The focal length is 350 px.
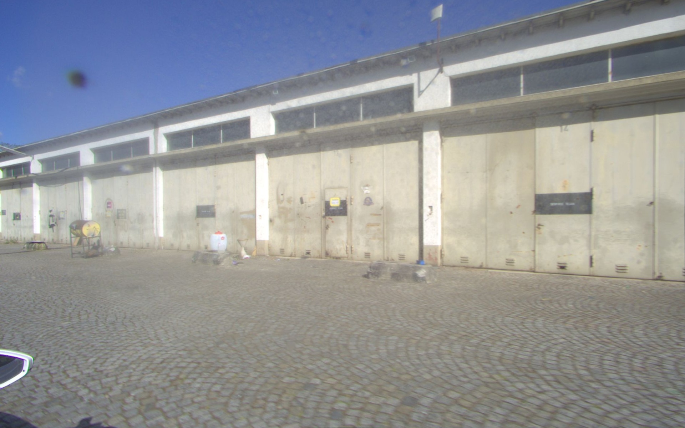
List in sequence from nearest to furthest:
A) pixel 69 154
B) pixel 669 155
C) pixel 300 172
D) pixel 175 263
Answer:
pixel 669 155
pixel 175 263
pixel 300 172
pixel 69 154

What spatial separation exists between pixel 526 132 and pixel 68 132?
846 inches

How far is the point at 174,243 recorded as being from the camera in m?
14.9

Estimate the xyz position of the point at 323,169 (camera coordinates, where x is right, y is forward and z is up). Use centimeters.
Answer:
(-62, 1113, 156)

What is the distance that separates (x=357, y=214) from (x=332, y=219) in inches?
36.0

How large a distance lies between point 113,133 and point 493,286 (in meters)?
18.0

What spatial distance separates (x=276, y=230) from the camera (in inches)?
477

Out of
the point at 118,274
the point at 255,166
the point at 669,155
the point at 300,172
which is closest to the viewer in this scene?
the point at 669,155

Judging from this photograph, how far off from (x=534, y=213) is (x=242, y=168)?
9.58 meters

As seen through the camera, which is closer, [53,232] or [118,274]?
[118,274]

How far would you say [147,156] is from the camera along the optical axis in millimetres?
15272

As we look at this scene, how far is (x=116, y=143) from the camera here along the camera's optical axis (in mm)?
17040

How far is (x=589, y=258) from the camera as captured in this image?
771 centimetres

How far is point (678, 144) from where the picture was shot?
6.97m

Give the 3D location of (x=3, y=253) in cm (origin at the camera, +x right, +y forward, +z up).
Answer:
(-1353, 1395, -126)

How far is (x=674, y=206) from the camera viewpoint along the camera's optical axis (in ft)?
23.0

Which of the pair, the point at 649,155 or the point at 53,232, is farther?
the point at 53,232

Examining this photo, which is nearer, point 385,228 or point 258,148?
point 385,228

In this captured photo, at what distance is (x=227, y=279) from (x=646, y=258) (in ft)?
29.3

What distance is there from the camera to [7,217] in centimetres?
2391

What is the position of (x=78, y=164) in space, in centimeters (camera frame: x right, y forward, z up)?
(-1365, 1810, 276)

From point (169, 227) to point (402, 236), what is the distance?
10559 mm

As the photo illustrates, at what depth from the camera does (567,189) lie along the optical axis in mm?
7915
